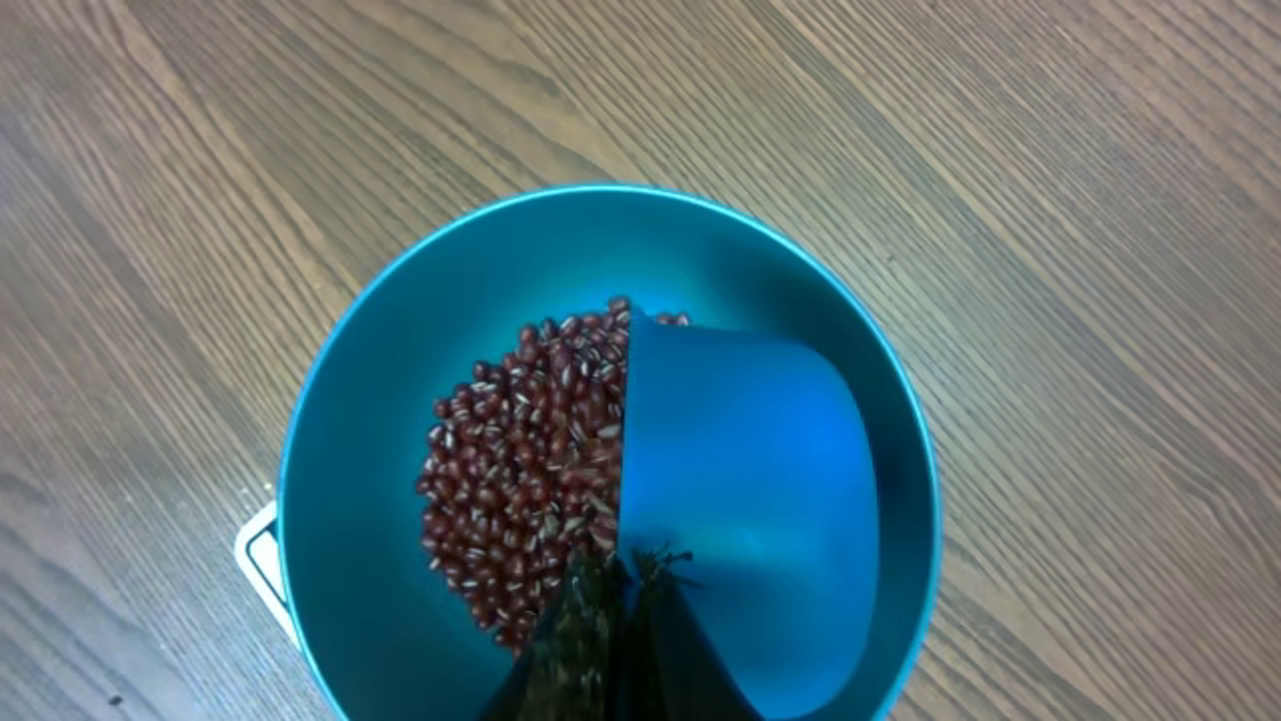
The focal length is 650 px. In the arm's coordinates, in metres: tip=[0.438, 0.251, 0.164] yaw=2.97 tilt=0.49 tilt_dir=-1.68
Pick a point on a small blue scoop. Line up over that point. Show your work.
Small blue scoop: at (749, 481)
Where the gripper would land: (651, 468)
Error right in the image ≈ 0.019 m
Error up in the image ≈ 0.015 m
Image right, in the arm's axes = (cos(yaw), sin(yaw)) = (cos(2.97), sin(2.97)) = (-0.985, 0.171)
Image up, in the arm's axes = (-sin(yaw), cos(yaw)) = (-0.171, -0.985)
Move = error right × image right + error up × image up = 0.019 × (-0.985, 0.171) + 0.015 × (-0.171, -0.985) = (-0.021, -0.012) m
Target = tip + move = (0.438, 0.251) + (-0.021, -0.012) = (0.417, 0.239) m
Distance to move = √((-0.021)² + (-0.012)²) = 0.024 m
Lined up to begin with (within 0.02 m)? 0.024 ≥ 0.02, so no
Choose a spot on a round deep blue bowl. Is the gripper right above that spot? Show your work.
Round deep blue bowl: at (557, 249)
Where the gripper would land: (651, 468)
Error right in the image ≈ -0.028 m
Error up in the image ≈ 0.073 m
Image right, in the arm's axes = (cos(yaw), sin(yaw)) = (cos(2.97), sin(2.97)) = (-0.985, 0.171)
Image up, in the arm's axes = (-sin(yaw), cos(yaw)) = (-0.171, -0.985)
Move = error right × image right + error up × image up = -0.028 × (-0.985, 0.171) + 0.073 × (-0.171, -0.985) = (0.015, -0.077) m
Target = tip + move = (0.438, 0.251) + (0.015, -0.077) = (0.453, 0.174) m
Distance to move = √(0.015² + (-0.077)²) = 0.078 m
Lined up (within 0.02 m)? 0.078 ≥ 0.02, so no
